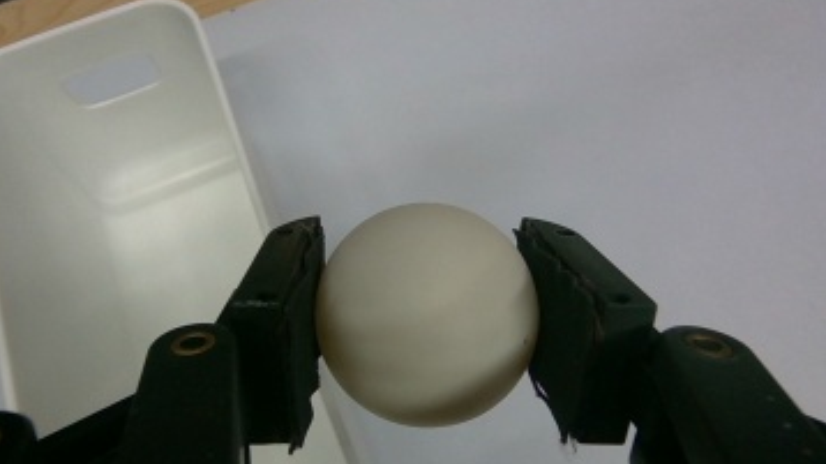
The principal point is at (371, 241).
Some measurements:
position of the cream-white ball wrt camera, x right, y down, z forward, units inches?
0.4, 0.5, 3.4

